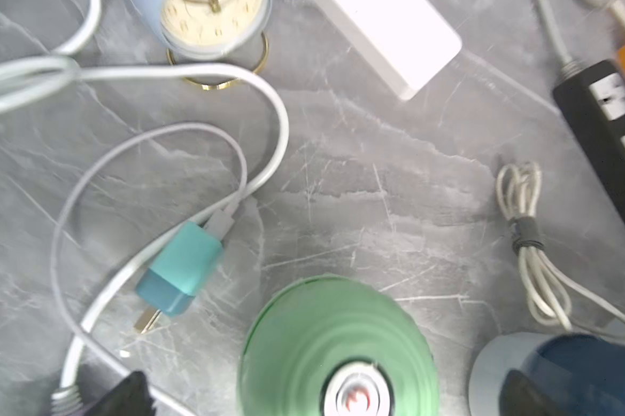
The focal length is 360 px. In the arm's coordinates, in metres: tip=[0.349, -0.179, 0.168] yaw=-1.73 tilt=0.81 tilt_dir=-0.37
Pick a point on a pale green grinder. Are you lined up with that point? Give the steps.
Pale green grinder: at (338, 395)
Going straight down, the gripper lands at: (309, 367)
Offset right in the image ≈ 0.012 m
Offset up in the image ≈ -0.009 m
Image right, in the arm's axes = (cos(yaw), sin(yaw)) = (cos(-1.73), sin(-1.73)) = (-0.159, -0.987)
Image up, in the arm's axes = (-sin(yaw), cos(yaw)) = (0.987, -0.159)
Move = offset right × image right + offset up × image up = 0.012 × (-0.159, -0.987) + (-0.009) × (0.987, -0.159) = (-0.011, -0.010) m
Target = tip + move = (0.349, -0.179) + (-0.011, -0.010) = (0.338, -0.189) m
Distance to move = √((-0.011)² + (-0.010)²) = 0.015 m
Lined up (within 0.02 m)? 0.015 < 0.02, so yes
